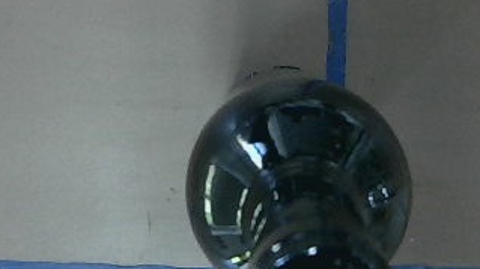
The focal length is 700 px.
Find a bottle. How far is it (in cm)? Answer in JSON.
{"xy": [298, 179], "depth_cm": 17.6}
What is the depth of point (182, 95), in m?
0.37
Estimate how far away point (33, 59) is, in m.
0.37
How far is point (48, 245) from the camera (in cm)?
37.9
